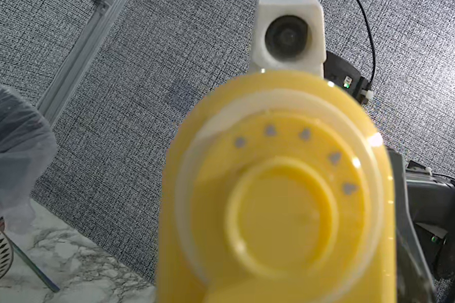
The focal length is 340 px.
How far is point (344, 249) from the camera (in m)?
0.062
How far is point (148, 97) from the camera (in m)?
0.811
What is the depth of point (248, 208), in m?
0.062
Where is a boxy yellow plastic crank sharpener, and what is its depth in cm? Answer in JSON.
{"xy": [270, 164], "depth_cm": 6.1}
